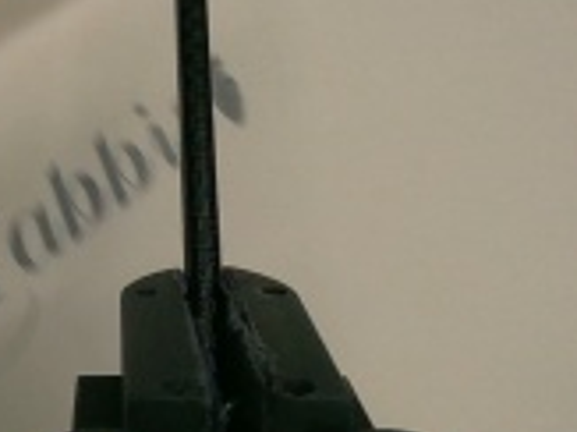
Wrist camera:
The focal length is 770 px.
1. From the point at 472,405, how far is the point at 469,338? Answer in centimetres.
About 1.6 centimetres, straight-line.
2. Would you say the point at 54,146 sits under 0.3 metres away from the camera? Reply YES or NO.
YES
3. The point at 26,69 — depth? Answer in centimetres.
18.0 centimetres or so.
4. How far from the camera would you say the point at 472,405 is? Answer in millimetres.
Looks like 173 millimetres.
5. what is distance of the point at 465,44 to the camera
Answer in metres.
0.226 metres or so.
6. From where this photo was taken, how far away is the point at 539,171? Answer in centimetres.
I'd estimate 21.2 centimetres.
